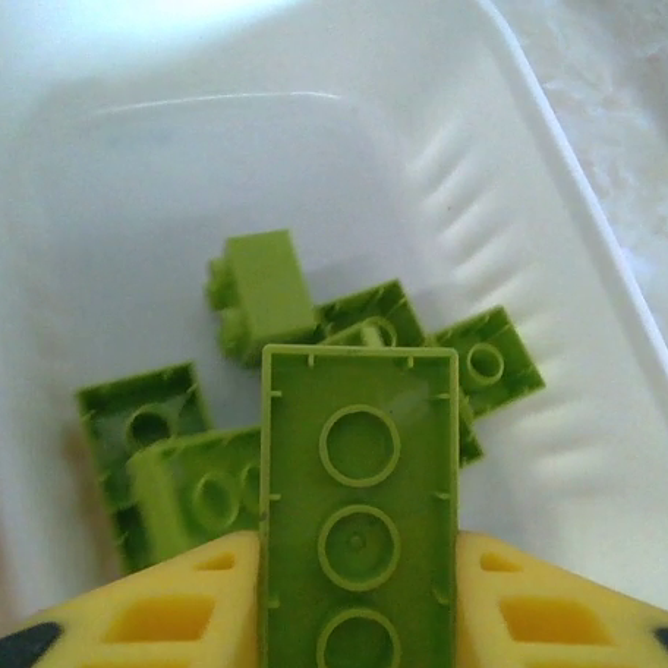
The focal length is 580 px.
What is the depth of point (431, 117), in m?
0.213
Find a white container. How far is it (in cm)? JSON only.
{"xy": [94, 139], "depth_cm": 19.0}
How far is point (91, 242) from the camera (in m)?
0.181
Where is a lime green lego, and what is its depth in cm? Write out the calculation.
Position in the image: (358, 479)
Endpoints: (261, 524), (456, 524)
Apparent size = 456 - 261 = 195 px
Actual size: about 2.9 cm
Depth = focal length * actual size / apparent size = 580 * 2.9 / 195 = 8.6 cm
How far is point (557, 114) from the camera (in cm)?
27.3
